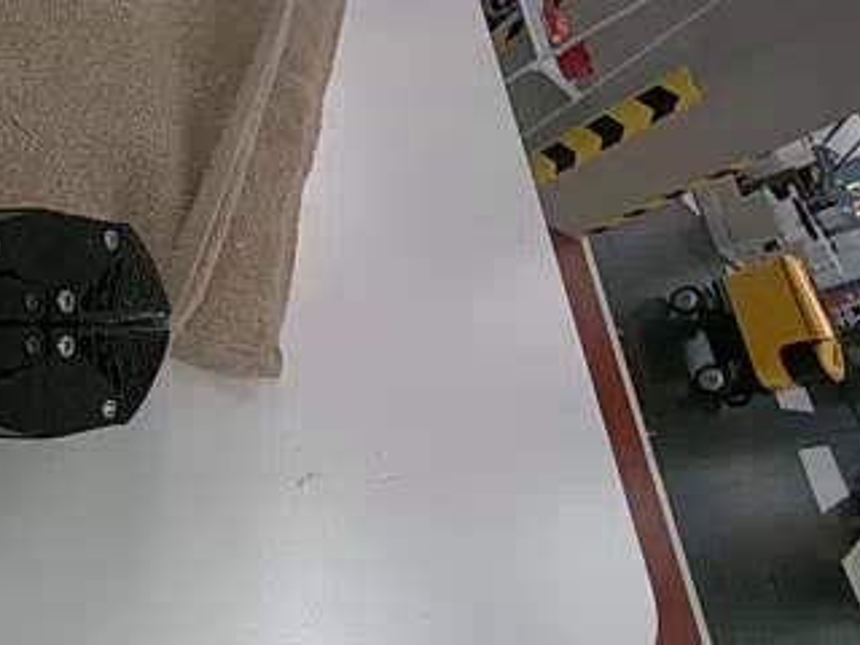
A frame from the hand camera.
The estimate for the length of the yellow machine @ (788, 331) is 0.68 m.
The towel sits 0.24 m from the camera.
